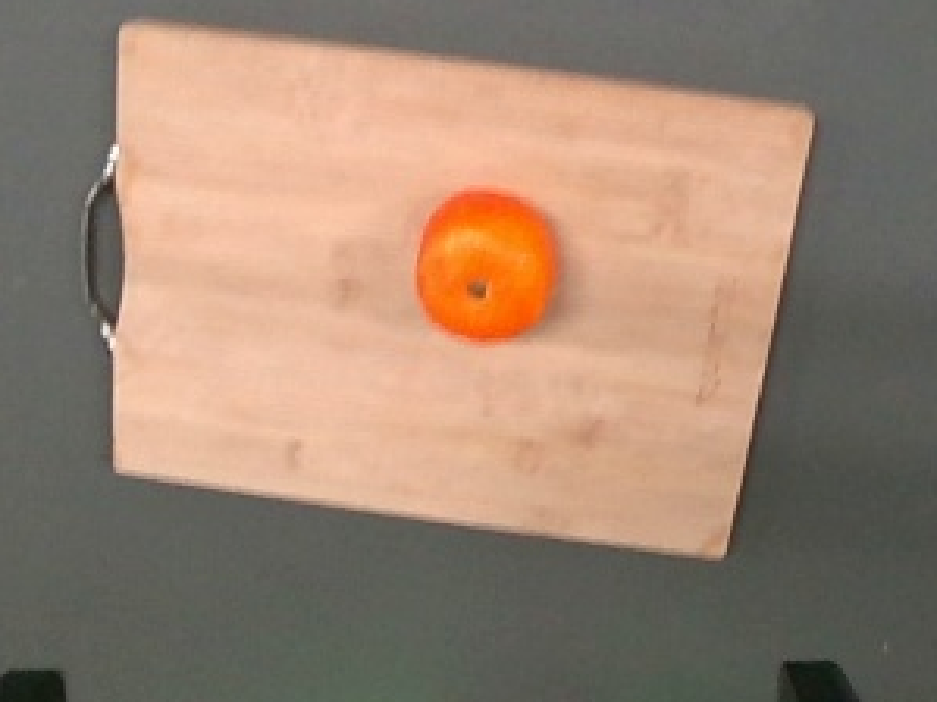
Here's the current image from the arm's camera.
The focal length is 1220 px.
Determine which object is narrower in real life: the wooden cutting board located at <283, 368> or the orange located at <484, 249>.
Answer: the orange
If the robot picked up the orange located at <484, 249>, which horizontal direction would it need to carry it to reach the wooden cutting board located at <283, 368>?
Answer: left
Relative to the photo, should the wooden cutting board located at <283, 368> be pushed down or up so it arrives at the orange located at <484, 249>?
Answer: up
